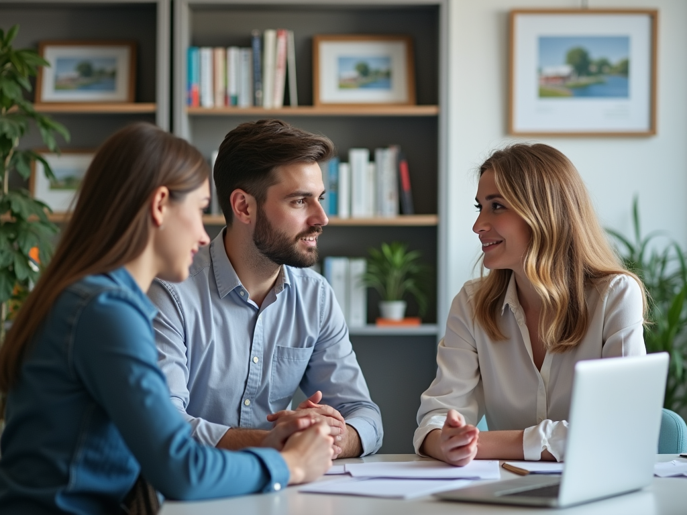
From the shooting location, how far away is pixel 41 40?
3338 mm

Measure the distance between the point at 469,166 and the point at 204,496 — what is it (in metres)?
2.58

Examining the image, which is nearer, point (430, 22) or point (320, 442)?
point (320, 442)

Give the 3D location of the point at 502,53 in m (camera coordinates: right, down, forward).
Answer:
(0.75, -0.95, 3.43)

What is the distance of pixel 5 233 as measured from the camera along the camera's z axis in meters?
2.66

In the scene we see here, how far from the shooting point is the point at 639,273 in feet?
10.7

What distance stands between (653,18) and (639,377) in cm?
271

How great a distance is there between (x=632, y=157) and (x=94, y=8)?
2.57m

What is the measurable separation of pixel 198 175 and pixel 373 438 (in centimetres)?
78

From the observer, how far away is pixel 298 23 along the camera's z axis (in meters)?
3.36

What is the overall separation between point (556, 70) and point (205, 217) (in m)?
1.75

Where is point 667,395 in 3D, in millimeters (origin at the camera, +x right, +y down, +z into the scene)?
(1403, 597, 3168)

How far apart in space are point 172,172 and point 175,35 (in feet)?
7.03

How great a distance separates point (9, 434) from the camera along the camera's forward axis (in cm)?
113

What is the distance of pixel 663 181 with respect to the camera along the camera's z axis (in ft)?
11.3

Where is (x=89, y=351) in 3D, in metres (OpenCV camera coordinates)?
(-0.37, 0.14, 1.06)

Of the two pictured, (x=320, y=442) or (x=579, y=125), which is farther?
(x=579, y=125)

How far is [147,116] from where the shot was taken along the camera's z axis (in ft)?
11.0

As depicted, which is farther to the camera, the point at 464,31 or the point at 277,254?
the point at 464,31

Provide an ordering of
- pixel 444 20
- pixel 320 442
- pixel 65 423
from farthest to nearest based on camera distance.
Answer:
pixel 444 20, pixel 320 442, pixel 65 423

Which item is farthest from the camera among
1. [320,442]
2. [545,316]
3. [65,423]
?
[545,316]

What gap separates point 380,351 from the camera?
344cm

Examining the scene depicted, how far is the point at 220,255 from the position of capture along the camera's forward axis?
193cm
